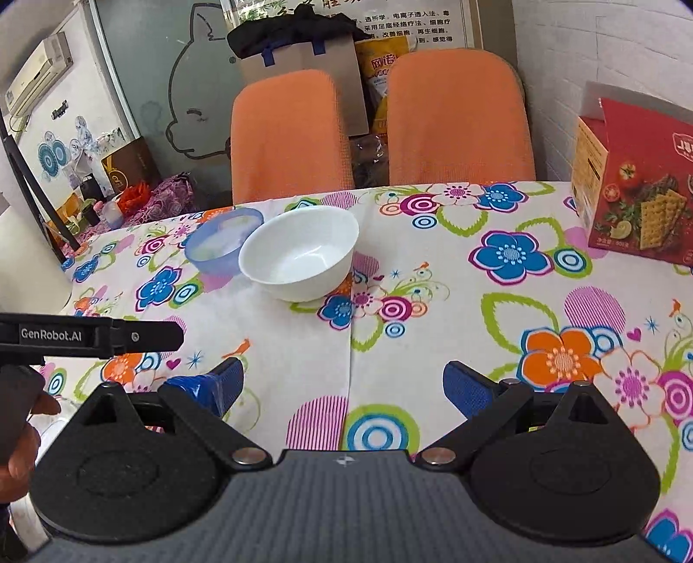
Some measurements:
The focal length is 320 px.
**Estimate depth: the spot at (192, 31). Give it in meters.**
0.998

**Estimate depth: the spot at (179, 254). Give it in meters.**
0.427

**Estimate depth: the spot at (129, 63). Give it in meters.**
1.093

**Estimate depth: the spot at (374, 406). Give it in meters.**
0.218

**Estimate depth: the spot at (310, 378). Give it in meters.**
0.245

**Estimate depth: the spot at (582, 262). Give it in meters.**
0.266

